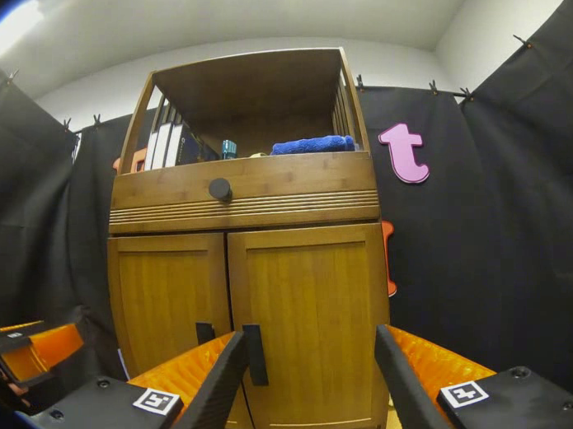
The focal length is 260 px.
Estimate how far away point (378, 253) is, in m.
0.46
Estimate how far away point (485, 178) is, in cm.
99.1
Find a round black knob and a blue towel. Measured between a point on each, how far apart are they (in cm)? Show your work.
Round black knob: at (220, 190), depth ≈ 44.8 cm
Blue towel: at (333, 143), depth ≈ 54.9 cm
Difference across the image ≈ 24.7 cm
Depth difference = 54.9 − 44.8 = 10.1 cm
Straight-line distance = √(difference across the image² + depth difference²) = √(24.7² + 10.1²) = 26.7 cm
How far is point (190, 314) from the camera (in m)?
0.43
